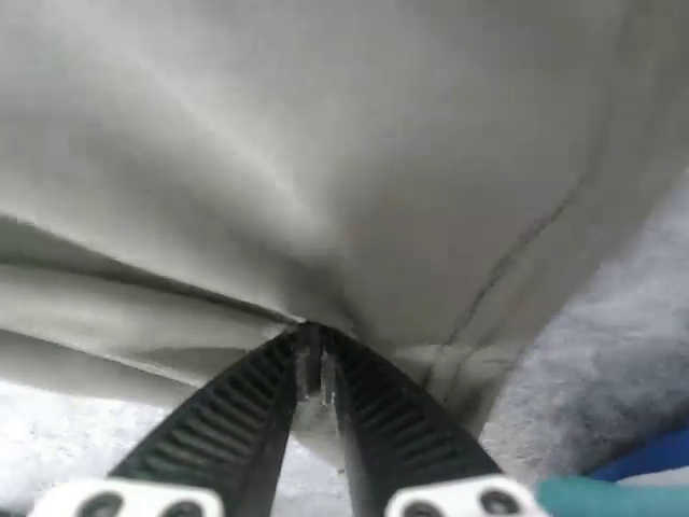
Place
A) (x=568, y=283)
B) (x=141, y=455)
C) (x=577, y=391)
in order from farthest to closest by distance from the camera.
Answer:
(x=577, y=391) > (x=568, y=283) > (x=141, y=455)

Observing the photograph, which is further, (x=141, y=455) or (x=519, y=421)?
(x=519, y=421)

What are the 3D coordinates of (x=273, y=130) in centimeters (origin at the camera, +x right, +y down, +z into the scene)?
(-1.7, -2.7, 10.1)

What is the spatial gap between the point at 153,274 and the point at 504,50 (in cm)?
10.0

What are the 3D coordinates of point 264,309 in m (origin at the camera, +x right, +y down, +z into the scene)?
(-0.025, 0.014, 0.131)

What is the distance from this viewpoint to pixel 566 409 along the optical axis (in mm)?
143

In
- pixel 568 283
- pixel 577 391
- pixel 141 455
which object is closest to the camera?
pixel 141 455

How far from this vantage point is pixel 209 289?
130 millimetres

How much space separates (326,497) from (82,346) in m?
0.109

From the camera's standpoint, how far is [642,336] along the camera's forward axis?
0.121m

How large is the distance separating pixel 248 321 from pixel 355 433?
5.3 centimetres

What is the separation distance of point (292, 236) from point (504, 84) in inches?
2.27

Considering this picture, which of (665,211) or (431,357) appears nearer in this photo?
(665,211)

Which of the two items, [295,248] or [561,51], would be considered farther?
[295,248]

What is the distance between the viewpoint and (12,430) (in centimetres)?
19.1

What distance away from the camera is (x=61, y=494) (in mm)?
71

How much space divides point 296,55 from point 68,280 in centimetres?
9.1

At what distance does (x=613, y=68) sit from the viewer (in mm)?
83

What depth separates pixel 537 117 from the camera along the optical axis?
8.9 centimetres

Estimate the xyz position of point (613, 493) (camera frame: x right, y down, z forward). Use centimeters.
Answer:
(6.2, 5.6, 11.7)

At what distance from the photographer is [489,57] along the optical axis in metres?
0.082

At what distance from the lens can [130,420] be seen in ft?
0.574
